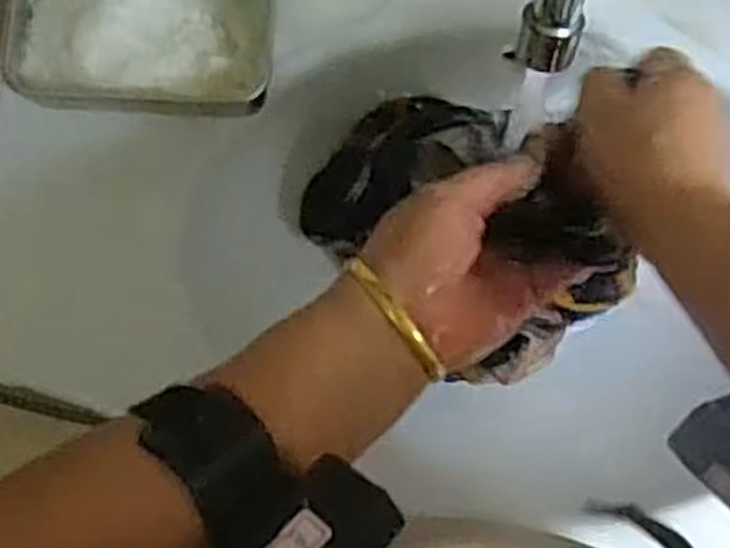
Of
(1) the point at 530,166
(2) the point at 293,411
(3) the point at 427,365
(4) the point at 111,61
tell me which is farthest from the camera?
(4) the point at 111,61

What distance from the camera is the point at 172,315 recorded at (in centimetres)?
53.6

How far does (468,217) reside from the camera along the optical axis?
0.415 m

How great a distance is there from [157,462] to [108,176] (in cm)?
23.8

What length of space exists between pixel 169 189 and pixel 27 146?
85 millimetres

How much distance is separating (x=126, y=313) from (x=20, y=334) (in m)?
0.059

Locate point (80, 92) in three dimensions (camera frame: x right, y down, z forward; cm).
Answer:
(-15.9, -10.1, 52.1)

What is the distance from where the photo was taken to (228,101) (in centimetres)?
53.7

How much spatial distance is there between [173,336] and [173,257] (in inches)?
1.77

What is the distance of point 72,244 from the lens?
529 millimetres

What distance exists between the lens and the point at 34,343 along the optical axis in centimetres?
52.5

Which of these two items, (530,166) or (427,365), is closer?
(427,365)

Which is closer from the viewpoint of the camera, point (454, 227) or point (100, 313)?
point (454, 227)

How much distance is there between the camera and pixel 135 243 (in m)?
0.531

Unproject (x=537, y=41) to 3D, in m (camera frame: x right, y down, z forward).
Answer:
(0.065, -0.089, 0.366)

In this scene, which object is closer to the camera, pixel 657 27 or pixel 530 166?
pixel 530 166

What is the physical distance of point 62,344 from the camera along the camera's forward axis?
1.731ft

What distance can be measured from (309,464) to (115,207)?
252mm

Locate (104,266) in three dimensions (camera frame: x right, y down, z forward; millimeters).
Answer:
(-147, -4, 531)

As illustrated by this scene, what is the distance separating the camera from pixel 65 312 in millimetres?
528

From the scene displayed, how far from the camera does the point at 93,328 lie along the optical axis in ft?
1.738

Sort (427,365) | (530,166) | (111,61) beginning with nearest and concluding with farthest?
1. (427,365)
2. (530,166)
3. (111,61)

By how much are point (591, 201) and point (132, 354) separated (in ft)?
0.863
